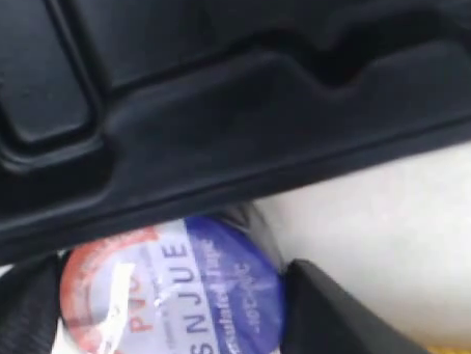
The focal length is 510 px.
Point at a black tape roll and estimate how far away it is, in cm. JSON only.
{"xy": [172, 302], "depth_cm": 10.8}
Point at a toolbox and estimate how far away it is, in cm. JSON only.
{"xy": [142, 90], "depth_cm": 9.4}
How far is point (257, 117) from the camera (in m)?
0.088
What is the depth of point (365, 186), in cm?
11.5
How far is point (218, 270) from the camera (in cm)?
10.5
